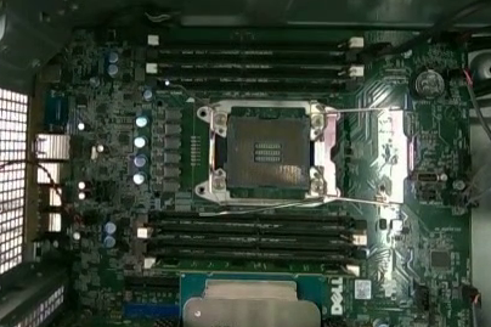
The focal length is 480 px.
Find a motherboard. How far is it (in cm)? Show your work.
Pixel: (297, 156)
Edge pixels: (39, 203), (467, 213)
Apparent size = sqrt((467 - 39)**2 + (213 - 203)**2) = 428 px
Physical size ~ 30.4 cm
Distance = focal length * physical size / apparent size = 480 * 30.4 / 428 = 34.1 cm
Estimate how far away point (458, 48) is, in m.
0.35
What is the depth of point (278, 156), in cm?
34.7
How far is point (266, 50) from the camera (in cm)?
35.3
